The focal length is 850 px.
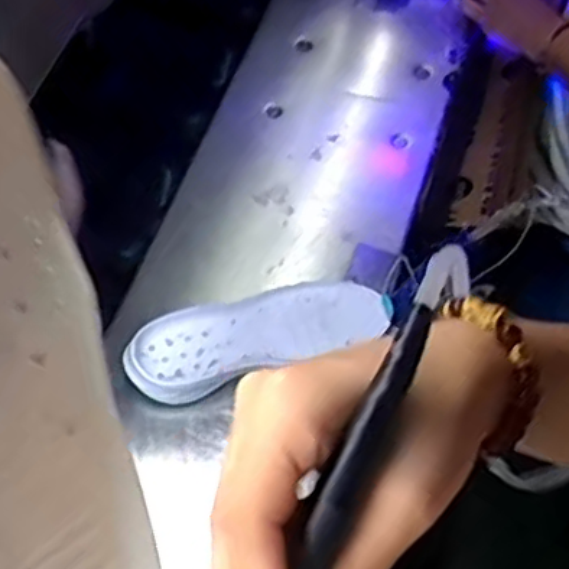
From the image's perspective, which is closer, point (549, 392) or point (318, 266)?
point (549, 392)

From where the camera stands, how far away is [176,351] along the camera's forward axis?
70.8cm

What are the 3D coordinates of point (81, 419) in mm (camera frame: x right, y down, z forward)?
(-64, 43, 264)

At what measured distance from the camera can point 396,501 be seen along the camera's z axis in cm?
23.7

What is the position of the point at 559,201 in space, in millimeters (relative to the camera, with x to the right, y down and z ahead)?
(320, -96, 1026)

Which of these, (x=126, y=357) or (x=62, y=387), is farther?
(x=126, y=357)

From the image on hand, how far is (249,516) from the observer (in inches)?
8.76

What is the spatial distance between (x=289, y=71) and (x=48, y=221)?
677 millimetres

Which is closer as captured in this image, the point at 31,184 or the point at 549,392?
the point at 31,184

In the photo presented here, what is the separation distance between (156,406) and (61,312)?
17.57 inches

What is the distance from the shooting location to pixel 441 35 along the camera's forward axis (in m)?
0.929

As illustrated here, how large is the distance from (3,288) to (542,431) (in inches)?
7.45

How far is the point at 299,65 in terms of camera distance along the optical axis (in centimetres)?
90.7

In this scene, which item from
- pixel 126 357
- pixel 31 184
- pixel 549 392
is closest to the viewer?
pixel 31 184

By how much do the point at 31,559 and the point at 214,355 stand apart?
1.568ft

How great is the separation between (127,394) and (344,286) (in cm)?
20.8

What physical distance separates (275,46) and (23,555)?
30.24 inches

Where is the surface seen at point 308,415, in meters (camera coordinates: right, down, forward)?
(0.006, 0.036, 0.230)

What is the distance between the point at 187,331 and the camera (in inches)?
28.22

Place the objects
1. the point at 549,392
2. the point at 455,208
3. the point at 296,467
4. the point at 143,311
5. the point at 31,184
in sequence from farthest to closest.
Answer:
the point at 455,208
the point at 143,311
the point at 549,392
the point at 31,184
the point at 296,467

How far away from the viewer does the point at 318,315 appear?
73.6 cm

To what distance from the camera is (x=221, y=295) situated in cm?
78.2

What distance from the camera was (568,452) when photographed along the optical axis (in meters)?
0.312
